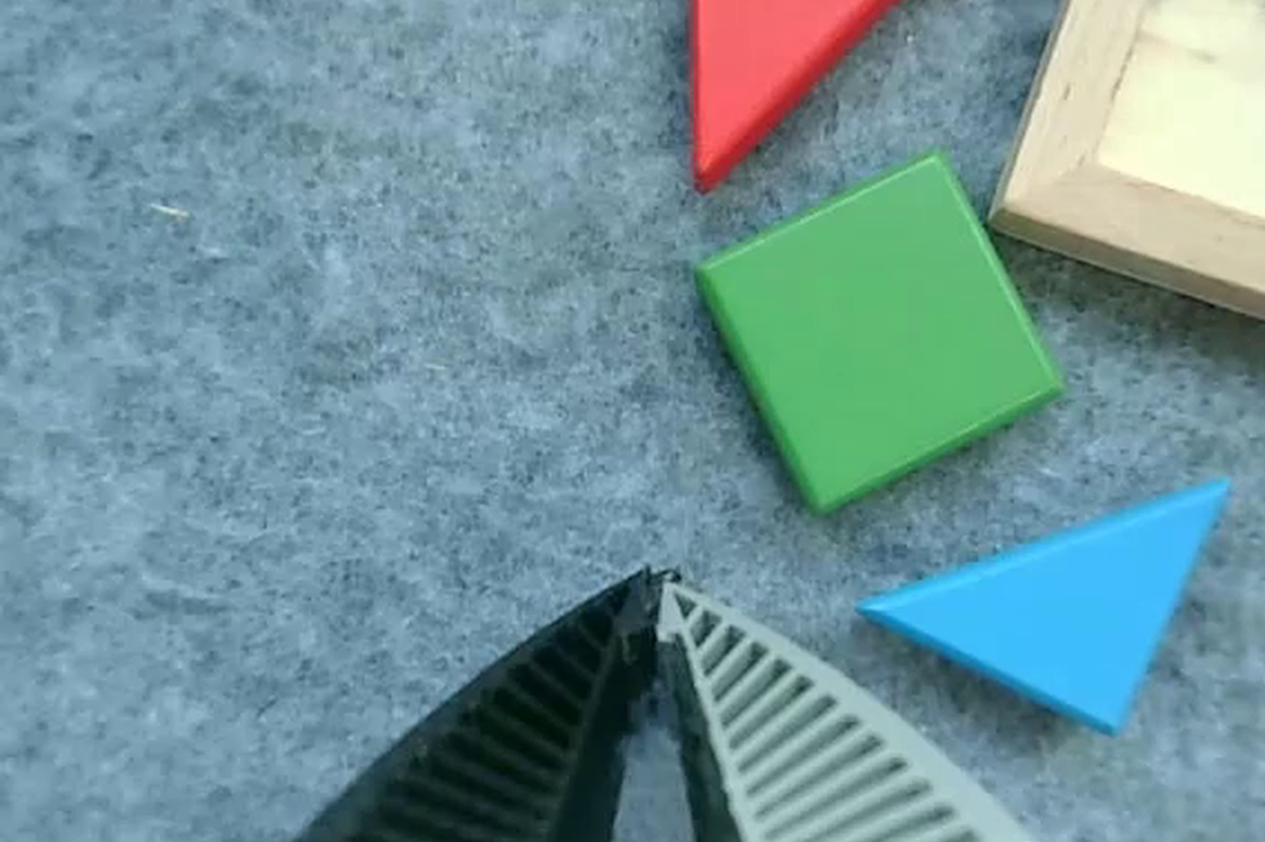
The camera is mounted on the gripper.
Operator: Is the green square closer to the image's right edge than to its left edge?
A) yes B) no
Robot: A) yes
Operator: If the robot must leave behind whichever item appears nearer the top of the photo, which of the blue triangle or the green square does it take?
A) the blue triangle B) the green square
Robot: A) the blue triangle
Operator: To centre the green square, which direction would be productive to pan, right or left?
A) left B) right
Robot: B) right
